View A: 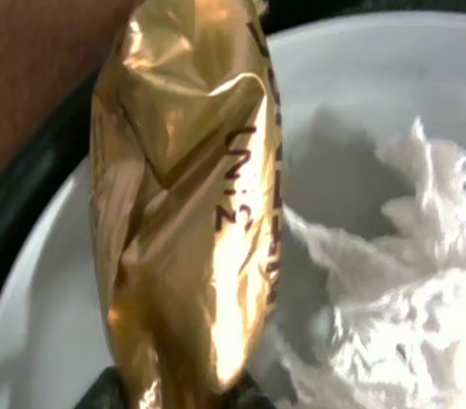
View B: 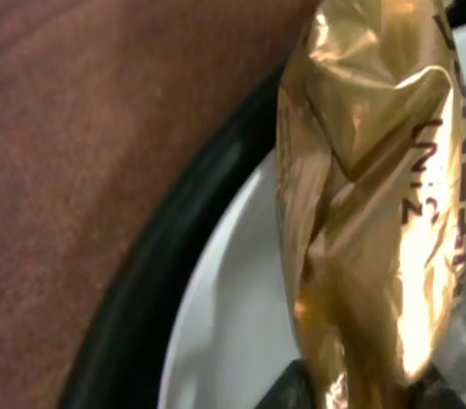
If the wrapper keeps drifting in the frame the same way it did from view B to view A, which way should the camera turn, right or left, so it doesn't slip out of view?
left
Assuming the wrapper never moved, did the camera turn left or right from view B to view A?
right
